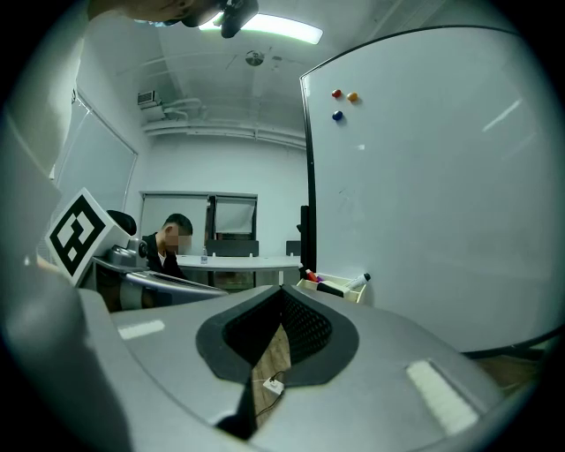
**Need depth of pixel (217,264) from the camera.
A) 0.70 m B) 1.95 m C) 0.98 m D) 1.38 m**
D)

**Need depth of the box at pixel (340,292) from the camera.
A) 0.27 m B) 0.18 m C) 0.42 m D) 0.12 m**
B)

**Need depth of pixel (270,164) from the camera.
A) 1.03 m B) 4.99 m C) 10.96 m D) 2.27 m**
D)

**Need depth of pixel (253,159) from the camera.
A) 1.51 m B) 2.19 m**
B)

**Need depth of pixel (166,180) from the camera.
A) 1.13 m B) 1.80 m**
B)

